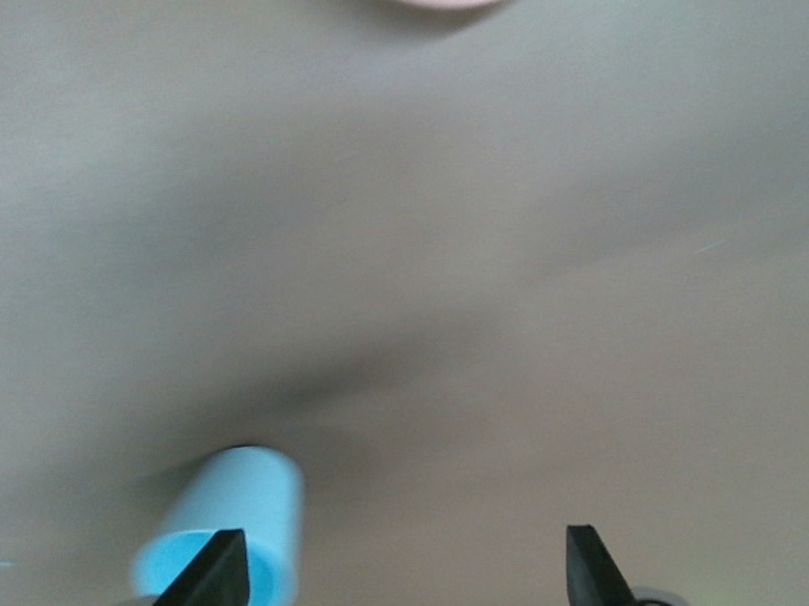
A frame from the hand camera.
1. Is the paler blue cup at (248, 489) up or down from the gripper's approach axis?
It's down.
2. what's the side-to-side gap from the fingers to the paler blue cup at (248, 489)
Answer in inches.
Probably 4.0 in to the left.
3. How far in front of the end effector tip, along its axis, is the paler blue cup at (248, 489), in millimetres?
That'd be 147 mm.
